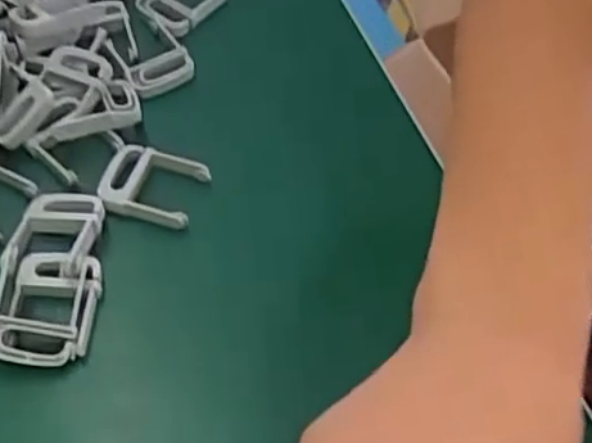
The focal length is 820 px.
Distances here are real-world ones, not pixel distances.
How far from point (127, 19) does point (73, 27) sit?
3.3 cm

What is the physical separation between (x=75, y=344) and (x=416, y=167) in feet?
0.95

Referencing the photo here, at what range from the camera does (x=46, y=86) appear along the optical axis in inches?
16.98

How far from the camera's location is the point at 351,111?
0.52 metres

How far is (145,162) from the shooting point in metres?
0.42

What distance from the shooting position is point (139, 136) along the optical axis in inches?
17.31

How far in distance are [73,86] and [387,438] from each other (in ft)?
0.86

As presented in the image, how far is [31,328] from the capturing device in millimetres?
353

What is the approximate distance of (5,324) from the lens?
0.35m

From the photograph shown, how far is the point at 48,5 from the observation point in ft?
1.54

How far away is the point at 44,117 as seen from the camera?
0.42 m

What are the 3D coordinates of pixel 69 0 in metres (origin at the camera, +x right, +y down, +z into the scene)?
(-0.137, -0.133, 0.479)

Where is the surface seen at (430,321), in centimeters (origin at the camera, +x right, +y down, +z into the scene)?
(4.8, 3.5, 29.9)

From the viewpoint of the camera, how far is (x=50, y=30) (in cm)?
44.8

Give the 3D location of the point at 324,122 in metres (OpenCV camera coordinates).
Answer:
(0.017, -0.062, 0.511)

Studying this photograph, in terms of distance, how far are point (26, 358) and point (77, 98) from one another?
0.15 m

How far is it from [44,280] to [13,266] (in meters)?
0.01
